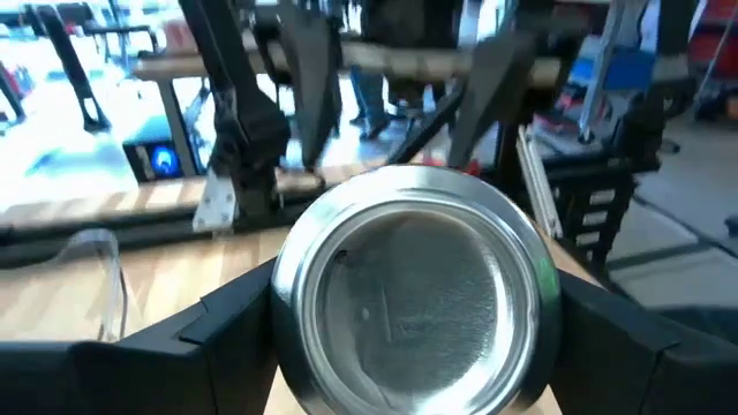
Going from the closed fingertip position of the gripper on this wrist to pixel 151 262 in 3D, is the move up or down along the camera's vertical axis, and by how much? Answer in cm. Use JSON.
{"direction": "down", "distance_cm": 4.4}

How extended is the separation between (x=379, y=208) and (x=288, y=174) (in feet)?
1.806

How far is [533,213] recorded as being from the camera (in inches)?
20.27

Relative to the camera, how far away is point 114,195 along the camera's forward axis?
60.2 centimetres

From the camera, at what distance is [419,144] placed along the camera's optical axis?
0.500 m

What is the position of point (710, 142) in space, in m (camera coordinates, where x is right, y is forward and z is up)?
(2.582, 2.821, 0.526)

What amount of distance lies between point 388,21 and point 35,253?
1.714 feet

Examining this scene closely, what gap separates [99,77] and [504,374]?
4.316 meters

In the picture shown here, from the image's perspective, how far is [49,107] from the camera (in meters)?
3.479

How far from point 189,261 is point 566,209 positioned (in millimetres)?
563

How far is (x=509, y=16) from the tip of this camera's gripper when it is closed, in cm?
15.6

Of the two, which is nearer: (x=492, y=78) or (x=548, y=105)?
(x=492, y=78)

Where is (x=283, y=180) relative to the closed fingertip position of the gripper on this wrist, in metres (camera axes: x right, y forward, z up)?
(-0.151, 0.476, 0.067)

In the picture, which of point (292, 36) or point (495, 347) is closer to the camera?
point (495, 347)

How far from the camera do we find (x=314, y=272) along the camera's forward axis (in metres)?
0.081

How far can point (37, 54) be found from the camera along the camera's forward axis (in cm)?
325.3

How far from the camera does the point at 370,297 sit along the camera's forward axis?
8.4cm

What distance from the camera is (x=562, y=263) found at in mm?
437

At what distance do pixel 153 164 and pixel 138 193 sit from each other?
1.455m

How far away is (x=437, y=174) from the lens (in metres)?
0.082

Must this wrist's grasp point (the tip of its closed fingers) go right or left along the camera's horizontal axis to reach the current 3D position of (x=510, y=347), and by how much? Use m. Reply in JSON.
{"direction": "right", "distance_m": 0.019}

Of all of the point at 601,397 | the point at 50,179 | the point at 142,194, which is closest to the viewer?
the point at 601,397

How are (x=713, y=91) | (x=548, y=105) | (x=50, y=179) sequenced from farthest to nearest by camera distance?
(x=713, y=91) > (x=50, y=179) > (x=548, y=105)

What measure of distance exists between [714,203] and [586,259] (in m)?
2.387

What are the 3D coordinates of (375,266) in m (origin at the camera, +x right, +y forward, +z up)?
(0.001, 0.084, -0.013)

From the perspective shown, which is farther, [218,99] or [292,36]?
[218,99]

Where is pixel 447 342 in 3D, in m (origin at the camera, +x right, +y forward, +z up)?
(0.017, 0.082, -0.029)
